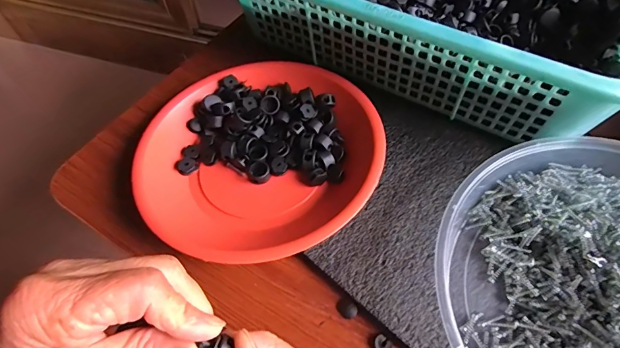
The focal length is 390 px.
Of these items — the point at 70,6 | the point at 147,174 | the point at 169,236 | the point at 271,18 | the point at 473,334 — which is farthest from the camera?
the point at 70,6

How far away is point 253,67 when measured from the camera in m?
0.365

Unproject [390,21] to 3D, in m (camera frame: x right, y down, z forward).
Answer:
(0.057, -0.109, 0.276)

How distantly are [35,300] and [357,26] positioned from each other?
272mm

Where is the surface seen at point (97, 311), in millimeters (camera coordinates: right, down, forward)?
(-86, 56, 156)

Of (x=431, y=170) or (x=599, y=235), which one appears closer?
(x=599, y=235)

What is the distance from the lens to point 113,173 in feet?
1.108

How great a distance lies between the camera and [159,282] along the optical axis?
0.170m

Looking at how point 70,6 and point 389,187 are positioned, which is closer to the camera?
point 389,187

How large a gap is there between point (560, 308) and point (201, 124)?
0.301 metres

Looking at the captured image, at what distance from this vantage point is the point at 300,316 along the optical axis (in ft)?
0.883

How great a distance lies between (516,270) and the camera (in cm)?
26.4

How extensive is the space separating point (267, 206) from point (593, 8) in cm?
34.4

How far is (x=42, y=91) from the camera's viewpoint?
1.530 metres

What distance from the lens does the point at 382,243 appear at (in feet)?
0.942

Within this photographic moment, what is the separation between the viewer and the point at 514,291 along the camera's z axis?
0.260 m

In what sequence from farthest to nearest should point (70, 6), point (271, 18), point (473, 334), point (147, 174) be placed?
point (70, 6), point (271, 18), point (147, 174), point (473, 334)

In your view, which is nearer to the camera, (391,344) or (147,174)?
(391,344)

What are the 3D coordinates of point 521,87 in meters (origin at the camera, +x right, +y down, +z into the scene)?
(0.148, -0.061, 0.271)

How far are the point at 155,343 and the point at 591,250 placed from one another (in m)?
0.268

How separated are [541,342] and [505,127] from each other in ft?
0.528

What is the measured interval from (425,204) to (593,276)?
0.114m

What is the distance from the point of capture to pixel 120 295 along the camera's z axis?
0.160 m
